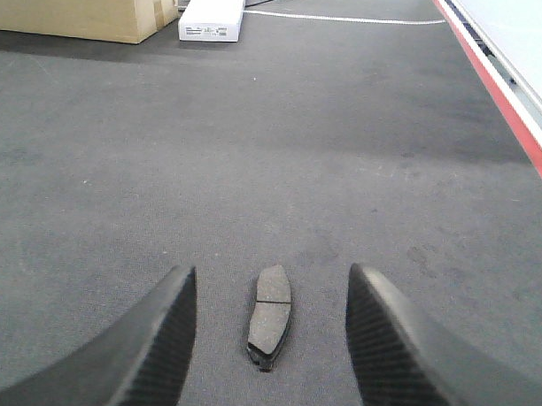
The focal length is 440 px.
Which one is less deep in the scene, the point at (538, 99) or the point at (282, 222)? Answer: the point at (282, 222)
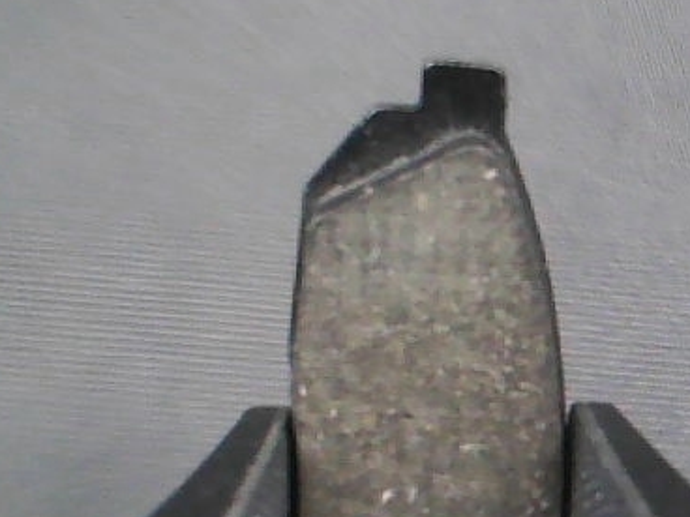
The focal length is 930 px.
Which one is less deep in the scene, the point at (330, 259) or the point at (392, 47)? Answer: the point at (330, 259)
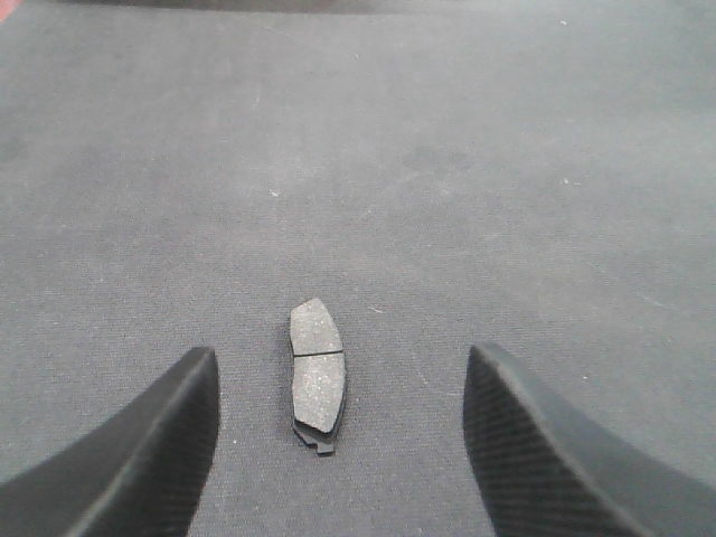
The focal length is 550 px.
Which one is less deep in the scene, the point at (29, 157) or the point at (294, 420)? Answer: the point at (294, 420)
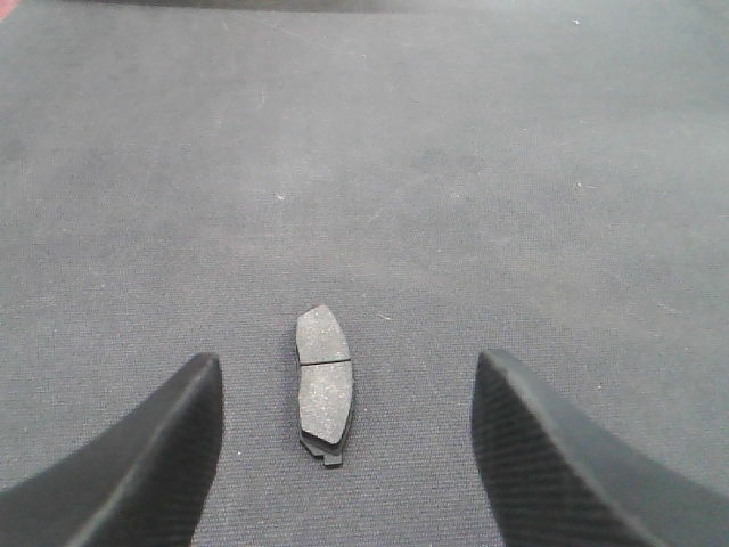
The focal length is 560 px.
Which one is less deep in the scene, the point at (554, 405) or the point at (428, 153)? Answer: the point at (554, 405)
